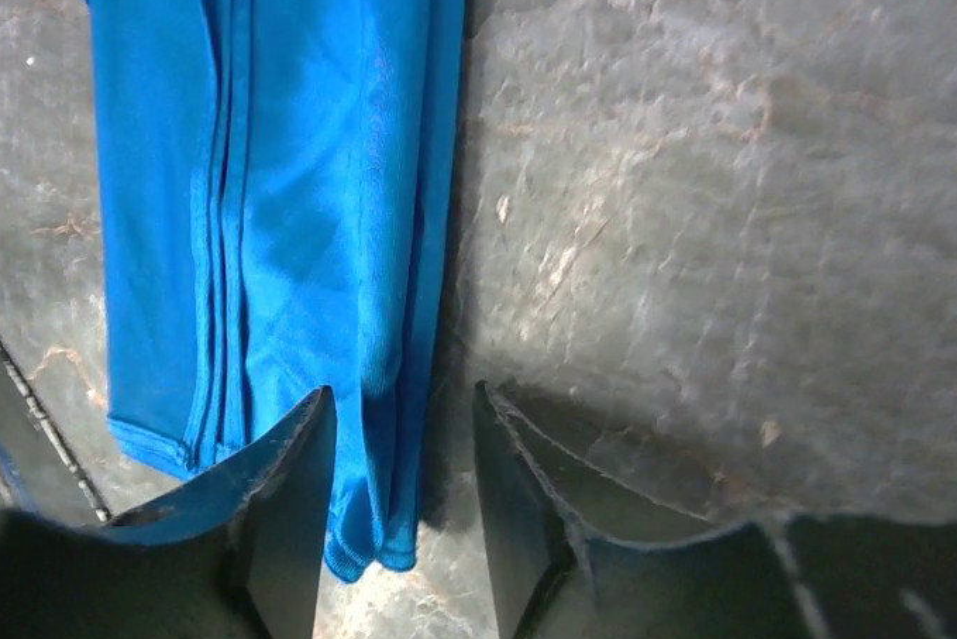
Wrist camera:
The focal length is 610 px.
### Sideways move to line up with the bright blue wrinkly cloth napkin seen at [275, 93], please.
left by 0.039 metres

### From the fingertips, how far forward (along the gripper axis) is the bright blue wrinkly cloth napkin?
0.089 metres

